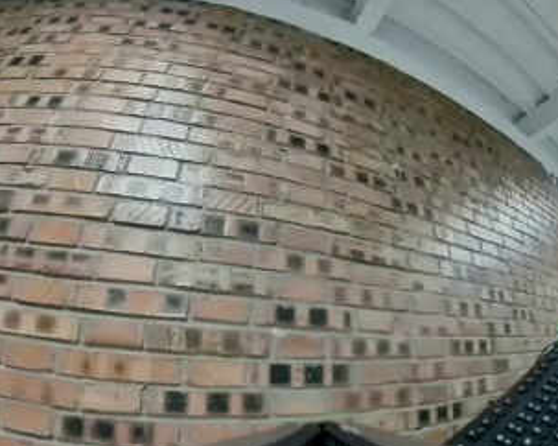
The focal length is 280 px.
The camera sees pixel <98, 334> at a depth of 43.9 cm.
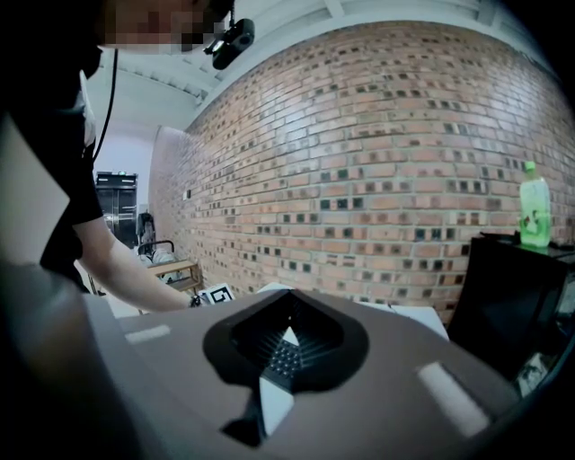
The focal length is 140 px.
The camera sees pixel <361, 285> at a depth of 50.8 cm.
